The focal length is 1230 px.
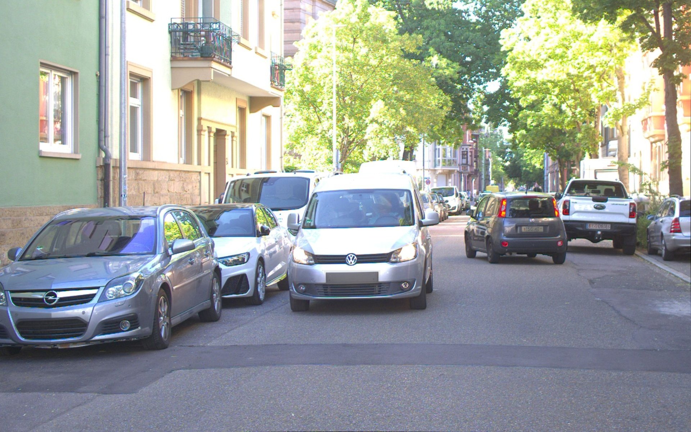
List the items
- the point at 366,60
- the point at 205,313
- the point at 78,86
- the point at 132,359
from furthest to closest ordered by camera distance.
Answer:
the point at 366,60
the point at 78,86
the point at 205,313
the point at 132,359

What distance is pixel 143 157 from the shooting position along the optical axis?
26.7m

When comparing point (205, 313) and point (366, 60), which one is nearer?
point (205, 313)

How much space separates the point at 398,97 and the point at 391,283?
4536 cm

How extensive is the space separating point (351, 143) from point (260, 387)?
53.1 metres

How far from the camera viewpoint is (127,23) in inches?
983

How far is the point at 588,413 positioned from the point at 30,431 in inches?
149

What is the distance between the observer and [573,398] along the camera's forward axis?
908 cm

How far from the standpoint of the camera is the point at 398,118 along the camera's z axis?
57507mm

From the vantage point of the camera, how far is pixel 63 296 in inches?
454

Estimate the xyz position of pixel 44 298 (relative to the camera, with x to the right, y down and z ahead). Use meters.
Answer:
(-2.79, 0.81, 11.53)

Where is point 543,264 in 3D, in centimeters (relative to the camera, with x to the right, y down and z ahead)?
(417, 108, 2564)

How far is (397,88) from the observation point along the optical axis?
2323 inches

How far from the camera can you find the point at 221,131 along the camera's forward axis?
3257 cm

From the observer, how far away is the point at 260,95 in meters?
37.6

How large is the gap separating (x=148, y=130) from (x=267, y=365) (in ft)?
56.4

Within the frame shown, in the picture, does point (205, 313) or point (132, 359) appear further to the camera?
point (205, 313)

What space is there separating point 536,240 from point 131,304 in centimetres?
1490

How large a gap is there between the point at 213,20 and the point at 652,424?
24.4 meters

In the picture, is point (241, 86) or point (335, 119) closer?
point (241, 86)

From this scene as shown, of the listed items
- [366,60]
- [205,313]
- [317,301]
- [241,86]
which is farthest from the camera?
[366,60]

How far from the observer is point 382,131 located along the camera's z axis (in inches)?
2301

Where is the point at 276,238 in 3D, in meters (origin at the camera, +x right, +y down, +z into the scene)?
(-0.97, 0.40, 17.95)
